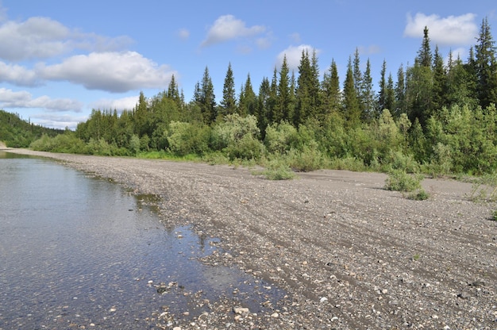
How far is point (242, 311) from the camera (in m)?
6.523
